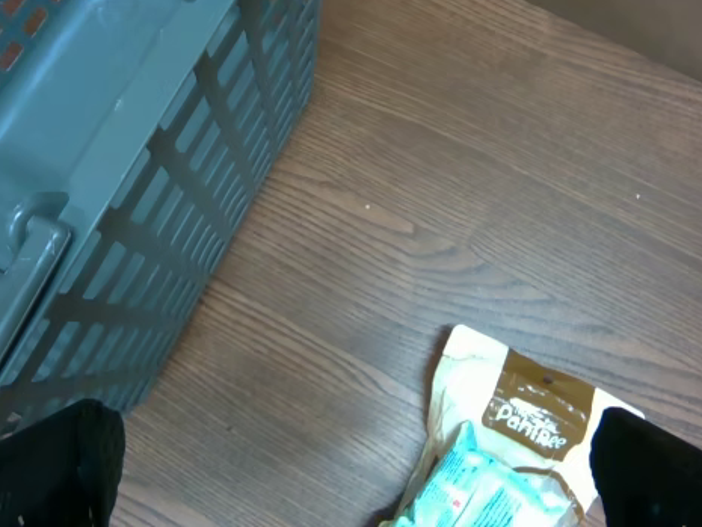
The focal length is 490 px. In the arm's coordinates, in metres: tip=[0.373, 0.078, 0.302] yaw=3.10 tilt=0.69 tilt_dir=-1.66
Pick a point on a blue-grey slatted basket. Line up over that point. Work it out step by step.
Blue-grey slatted basket: pixel (86, 104)
Spot straight below the gripper: (336, 385)
Offset right in the image ~ -0.219 m
Offset up in the image ~ 0.232 m
Image right, in the arm's axes = (cos(yaw), sin(yaw)) = (cos(3.10), sin(3.10)) = (-0.999, 0.042)
Image up, in the arm's axes = (-sin(yaw), cos(yaw)) = (-0.042, -0.999)
Move = offset right * image right + offset up * image up = -0.219 * (-0.999, 0.042) + 0.232 * (-0.042, -0.999) = (0.209, -0.241) m
New position = tip + move = (0.373, 0.078) + (0.209, -0.241) = (0.582, -0.163) m
Length of the move = sqrt(0.209**2 + (-0.241)**2) = 0.319 m
Lined up before the move (within 0.02 m)? 0.319 >= 0.02, so no
